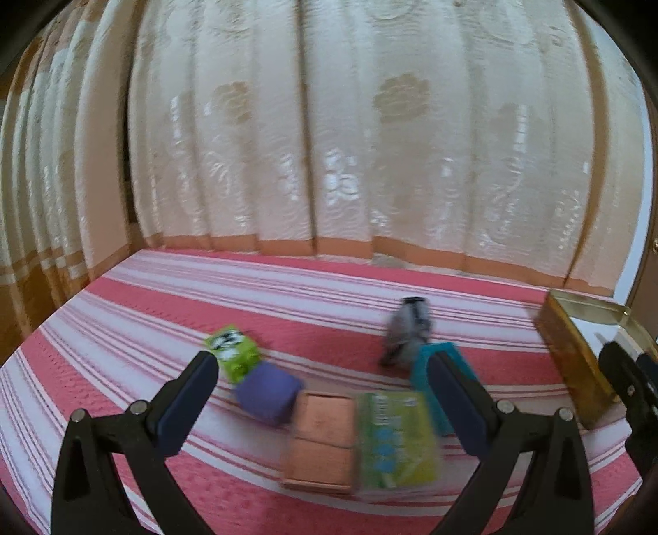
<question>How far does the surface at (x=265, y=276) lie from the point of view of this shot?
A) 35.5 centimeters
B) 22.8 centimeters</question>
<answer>A</answer>
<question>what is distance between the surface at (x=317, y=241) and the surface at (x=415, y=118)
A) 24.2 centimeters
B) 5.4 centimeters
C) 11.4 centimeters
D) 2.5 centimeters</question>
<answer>A</answer>
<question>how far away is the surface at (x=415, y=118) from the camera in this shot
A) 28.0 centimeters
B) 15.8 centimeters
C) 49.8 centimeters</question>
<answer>A</answer>
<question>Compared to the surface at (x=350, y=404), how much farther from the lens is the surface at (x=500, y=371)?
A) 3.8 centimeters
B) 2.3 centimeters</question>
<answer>A</answer>
